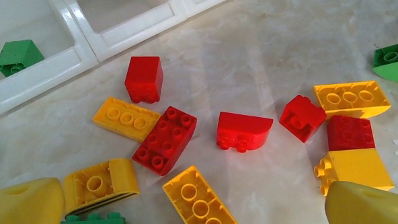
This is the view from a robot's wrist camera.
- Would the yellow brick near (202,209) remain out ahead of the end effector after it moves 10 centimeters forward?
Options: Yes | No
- No
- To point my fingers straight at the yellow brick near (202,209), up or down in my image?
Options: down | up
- down
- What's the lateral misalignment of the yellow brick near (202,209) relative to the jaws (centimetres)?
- right: 0.7 centimeters
